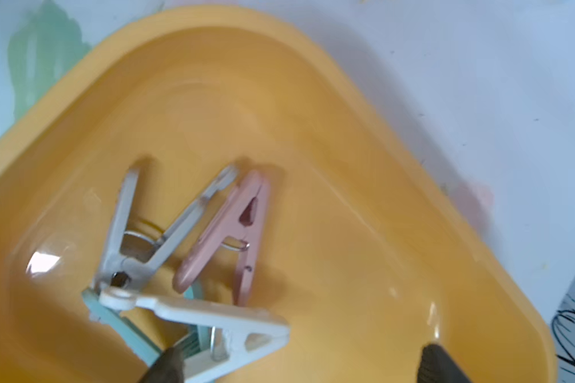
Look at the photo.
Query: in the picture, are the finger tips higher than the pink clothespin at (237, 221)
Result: No.
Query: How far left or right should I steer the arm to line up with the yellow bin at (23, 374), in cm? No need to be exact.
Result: 11cm left, more or less.
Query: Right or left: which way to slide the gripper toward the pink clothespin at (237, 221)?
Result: Left, I think.
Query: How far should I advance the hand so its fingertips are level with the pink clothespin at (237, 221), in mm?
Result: That'd be 71mm.
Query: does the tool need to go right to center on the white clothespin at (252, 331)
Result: No.
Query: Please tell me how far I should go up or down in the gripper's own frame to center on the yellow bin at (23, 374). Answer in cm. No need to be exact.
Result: Move the gripper 5cm down.
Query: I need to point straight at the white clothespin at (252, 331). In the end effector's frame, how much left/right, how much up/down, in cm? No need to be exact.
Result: You'd move 2cm left and 5cm down.
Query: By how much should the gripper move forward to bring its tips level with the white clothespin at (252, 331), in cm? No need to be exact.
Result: I'd say 5cm.
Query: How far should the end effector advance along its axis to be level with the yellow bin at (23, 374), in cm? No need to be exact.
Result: Close to 3cm.
